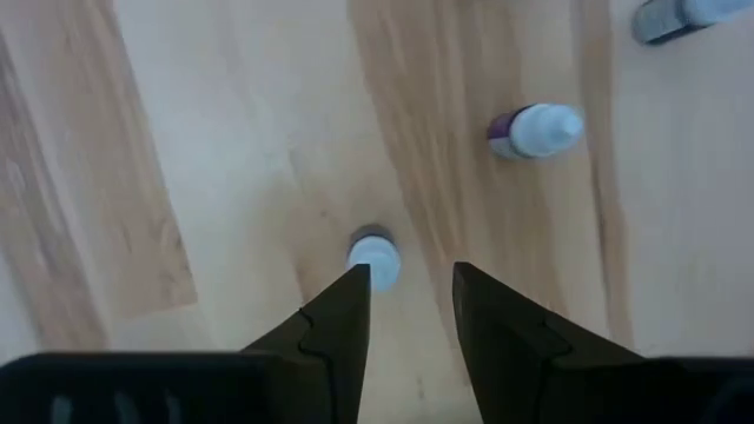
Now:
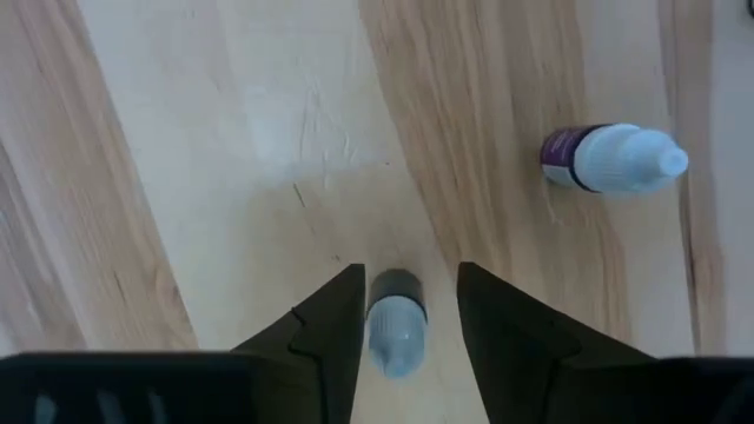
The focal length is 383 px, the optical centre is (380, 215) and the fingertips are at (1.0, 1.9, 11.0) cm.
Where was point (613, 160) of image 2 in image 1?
[535, 128]
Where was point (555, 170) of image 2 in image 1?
[498, 142]
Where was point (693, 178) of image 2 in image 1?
[601, 153]
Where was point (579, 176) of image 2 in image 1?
[514, 143]
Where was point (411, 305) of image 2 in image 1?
[388, 241]
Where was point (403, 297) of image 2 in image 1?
[378, 237]
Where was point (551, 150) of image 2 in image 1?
[495, 127]
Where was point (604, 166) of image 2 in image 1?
[530, 133]
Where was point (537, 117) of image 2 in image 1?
[486, 104]
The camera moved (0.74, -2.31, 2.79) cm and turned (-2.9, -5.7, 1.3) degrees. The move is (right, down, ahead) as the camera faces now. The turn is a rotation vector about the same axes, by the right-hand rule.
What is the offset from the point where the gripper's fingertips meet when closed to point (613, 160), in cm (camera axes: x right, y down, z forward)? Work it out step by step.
Match in image 1: (535, 128)
Lens distortion: small
Without the rotation = (535, 128) rotated by (2.9, 5.7, -1.3) degrees = (581, 99)
Shift in y = 99 - 160 = -61 px
Pixels from centre = 99 - 215 = -116 px
Depth = (focal length · move down - pixels from centre · move ahead) / shift = (383 · (-2.31) - (-116) · 2.79) / (-61) = (-884.73 - (-323.64)) / (-61) = -561.09 / (-61) = 9.2 cm
Right of the camera = (x - centre x) · depth / focal length = (613 - 380) · 9.2 / 383 = 5.6 cm
Down from the camera = (y - centre y) · depth / focal length = (160 - 215) · 9.2 / 383 = -1.3 cm
From the fingertips = (right, down, depth) - fingertips = (5.6, -1.3, 9.2) - (1.0, 1.9, 11.0) = (4.6, -3.2, -1.8) cm
Is that point where the fingertips would close? no
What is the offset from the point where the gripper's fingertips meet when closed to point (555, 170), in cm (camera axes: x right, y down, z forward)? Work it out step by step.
Match in image 1: (498, 142)
Lens distortion: small
Without the rotation = (498, 142) rotated by (2.9, 5.7, -1.3) degrees = (541, 115)
Shift in y = 115 - 170 = -55 px
Pixels from centre = 115 - 215 = -100 px
Depth = (focal length · move down - pixels from centre · move ahead) / shift = (383 · (-2.31) - (-100) · 2.79) / (-55) = (-884.73 - (-279)) / (-55) = -605.73 / (-55) = 11.0 cm
Right of the camera = (x - centre x) · depth / focal length = (555 - 380) · 11.0 / 383 = 5.0 cm
Down from the camera = (y - centre y) · depth / focal length = (170 - 215) · 11.0 / 383 = -1.3 cm
From the fingertips = (right, down, depth) - fingertips = (5.0, -1.3, 11.0) - (1.0, 1.9, 11.0) = (4.0, -3.2, 0.0) cm
Is that point where the fingertips would close? no
